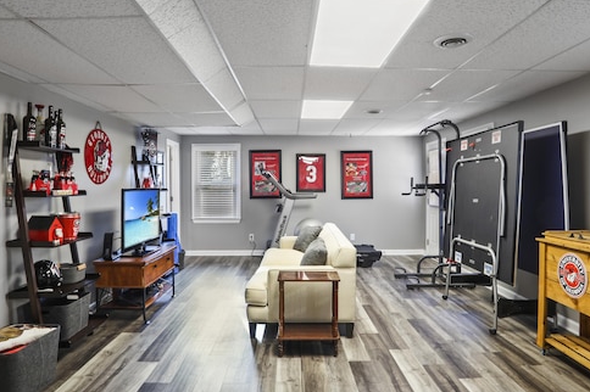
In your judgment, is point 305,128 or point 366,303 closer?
point 366,303

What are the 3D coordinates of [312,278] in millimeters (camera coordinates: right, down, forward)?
(150, 677, 2973)

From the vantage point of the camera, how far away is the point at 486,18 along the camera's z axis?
1990 mm

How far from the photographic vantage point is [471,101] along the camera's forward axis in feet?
13.4

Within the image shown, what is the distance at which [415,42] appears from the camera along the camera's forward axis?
2331mm

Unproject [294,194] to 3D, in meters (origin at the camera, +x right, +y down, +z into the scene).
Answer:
(0.00, -0.04, 6.39)

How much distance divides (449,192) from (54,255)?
445cm

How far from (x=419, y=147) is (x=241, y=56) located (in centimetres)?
525

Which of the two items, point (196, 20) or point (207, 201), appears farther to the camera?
point (207, 201)

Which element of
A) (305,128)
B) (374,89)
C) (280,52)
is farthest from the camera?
(305,128)

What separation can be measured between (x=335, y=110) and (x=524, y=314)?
3.12 meters

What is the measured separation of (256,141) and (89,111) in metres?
3.35

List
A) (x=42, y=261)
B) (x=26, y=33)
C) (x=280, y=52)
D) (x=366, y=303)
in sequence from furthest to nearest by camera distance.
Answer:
(x=366, y=303) > (x=42, y=261) > (x=280, y=52) > (x=26, y=33)

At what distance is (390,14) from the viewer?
2.03 m

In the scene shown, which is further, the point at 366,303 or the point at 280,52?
the point at 366,303

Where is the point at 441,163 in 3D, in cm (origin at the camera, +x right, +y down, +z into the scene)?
(253, -56, 608)

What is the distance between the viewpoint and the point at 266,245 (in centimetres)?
677

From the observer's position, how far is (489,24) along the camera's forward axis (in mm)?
2067

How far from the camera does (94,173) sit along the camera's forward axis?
3.97 metres

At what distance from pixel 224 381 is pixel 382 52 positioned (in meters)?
2.63

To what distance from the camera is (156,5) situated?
5.81ft

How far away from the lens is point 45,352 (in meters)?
2.50

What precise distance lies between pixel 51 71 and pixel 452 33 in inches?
112
